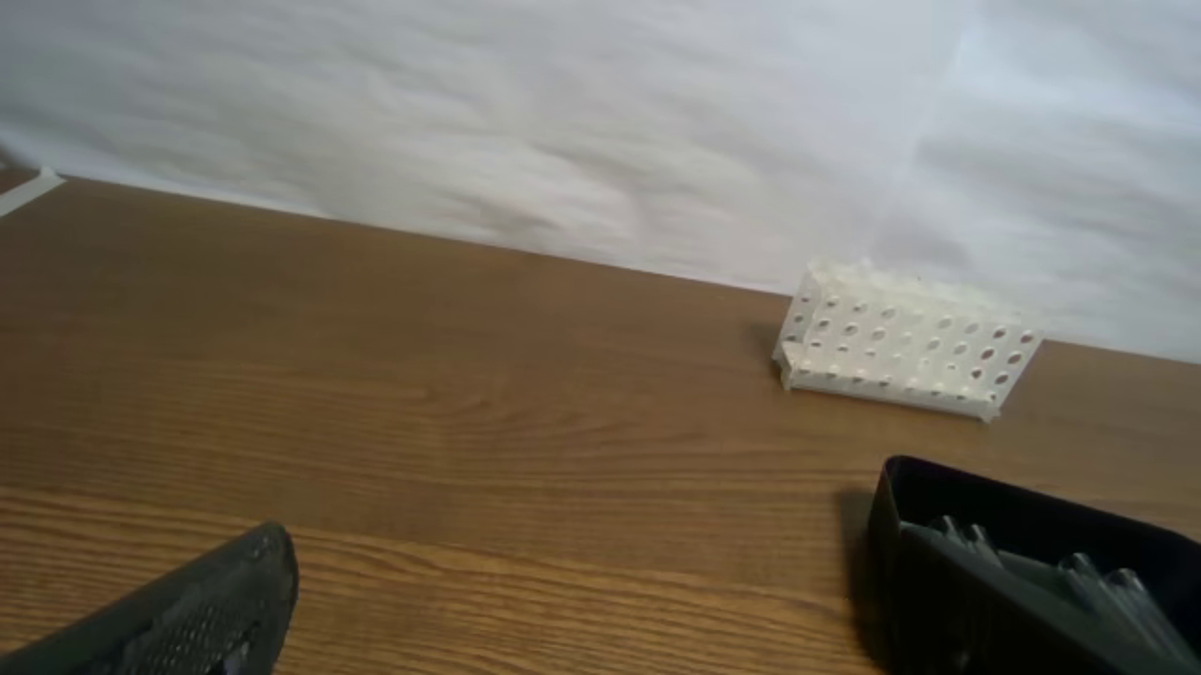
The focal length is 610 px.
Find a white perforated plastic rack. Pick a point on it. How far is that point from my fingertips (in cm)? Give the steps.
Where the fingertips would meet: at (589, 564), depth ≈ 9.6 cm
White perforated plastic rack: at (894, 338), depth ≈ 46.3 cm
Forward = object depth - fingertip depth = 46.3 - 9.6 = 36.7 cm
Right of the fingertips ≈ 23.4 cm
Down from the fingertips ≈ -3.6 cm
Total distance = √(forward² + right² + down²) = √(36.7² + 23.4² + (-3.6)²) = 43.7 cm
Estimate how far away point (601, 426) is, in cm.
40.7
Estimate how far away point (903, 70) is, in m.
0.539
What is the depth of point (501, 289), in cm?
55.4
